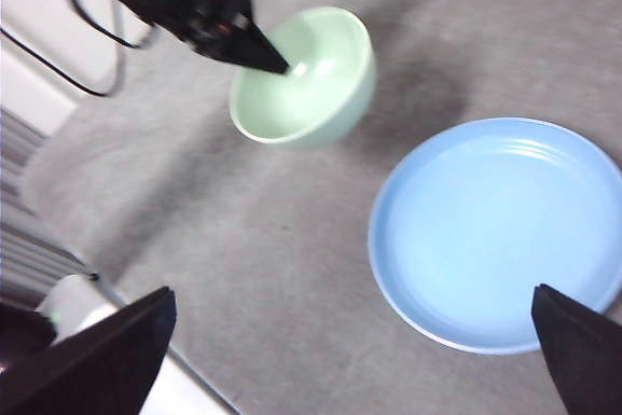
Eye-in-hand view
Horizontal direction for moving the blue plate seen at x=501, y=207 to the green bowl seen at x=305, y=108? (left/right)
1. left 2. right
1. left
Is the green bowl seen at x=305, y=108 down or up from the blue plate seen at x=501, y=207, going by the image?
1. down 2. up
2. up
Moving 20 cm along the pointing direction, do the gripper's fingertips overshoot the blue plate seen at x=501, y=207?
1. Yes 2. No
2. No
